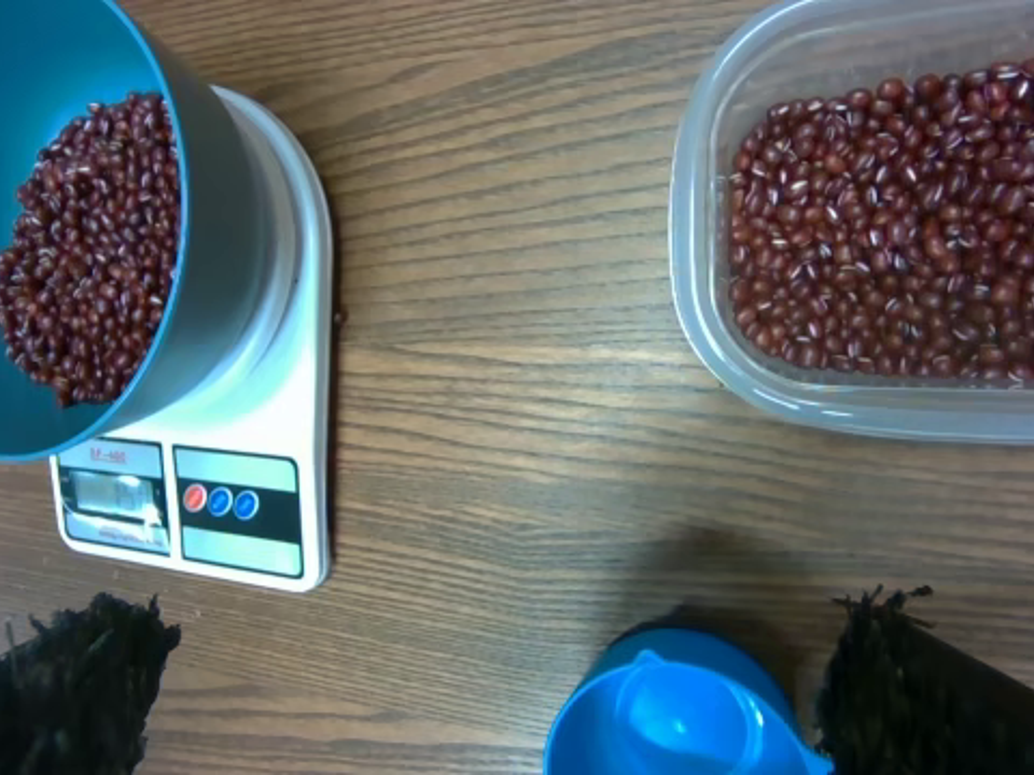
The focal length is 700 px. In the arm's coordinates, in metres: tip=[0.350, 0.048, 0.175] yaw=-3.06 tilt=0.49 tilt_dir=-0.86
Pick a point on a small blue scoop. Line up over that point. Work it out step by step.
Small blue scoop: pixel (677, 709)
Spot straight below the gripper: (648, 457)
Offset right in the picture ~ 0.013 m
Offset up in the picture ~ -0.094 m
Picture right, in the arm's axes = (cos(yaw), sin(yaw)) = (cos(-3.06), sin(-3.06)) = (-0.997, -0.082)
Picture up, in the arm's axes = (-sin(yaw), cos(yaw)) = (0.082, -0.997)
Move = offset right * picture right + offset up * picture up = 0.013 * (-0.997, -0.082) + (-0.094) * (0.082, -0.997) = (-0.021, 0.093) m
Target = tip + move = (0.350, 0.048) + (-0.021, 0.093) = (0.329, 0.141) m
Distance to move = sqrt((-0.021)**2 + 0.093**2) = 0.095 m
Lined up before moving (within 0.02 m)? 0.095 >= 0.02, so no
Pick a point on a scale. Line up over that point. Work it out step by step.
Scale: pixel (190, 494)
Spot straight below the gripper: (648, 457)
Offset right in the picture ~ -0.205 m
Offset up in the picture ~ -0.025 m
Picture right, in the arm's axes = (cos(yaw), sin(yaw)) = (cos(-3.06), sin(-3.06)) = (-0.997, -0.082)
Picture up, in the arm's axes = (-sin(yaw), cos(yaw)) = (0.082, -0.997)
Move = offset right * picture right + offset up * picture up = -0.205 * (-0.997, -0.082) + (-0.025) * (0.082, -0.997) = (0.202, 0.042) m
Target = tip + move = (0.350, 0.048) + (0.202, 0.042) = (0.552, 0.090) m
Distance to move = sqrt(0.202**2 + 0.042**2) = 0.206 m
Lined up before moving (within 0.02 m)? 0.206 >= 0.02, so no
